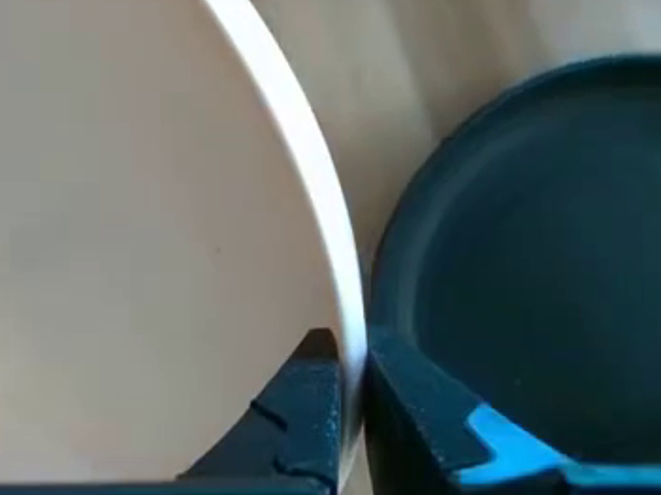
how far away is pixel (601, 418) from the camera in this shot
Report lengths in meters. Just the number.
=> 0.273
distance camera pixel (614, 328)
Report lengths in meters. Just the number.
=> 0.265
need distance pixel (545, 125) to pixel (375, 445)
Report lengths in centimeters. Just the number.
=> 18.7
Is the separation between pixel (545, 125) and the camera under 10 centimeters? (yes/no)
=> No
